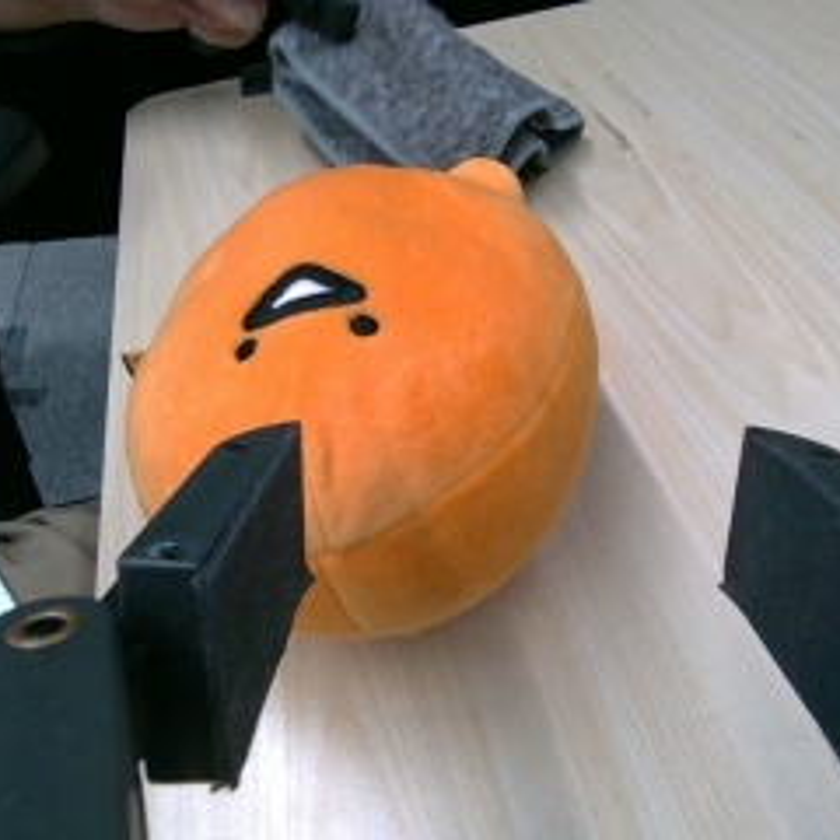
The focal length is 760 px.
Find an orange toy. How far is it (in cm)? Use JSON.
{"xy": [379, 320], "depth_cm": 16.2}
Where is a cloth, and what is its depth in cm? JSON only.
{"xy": [400, 96], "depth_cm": 36.4}
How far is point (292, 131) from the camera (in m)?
0.447
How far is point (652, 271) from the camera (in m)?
0.323
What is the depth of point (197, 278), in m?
0.190
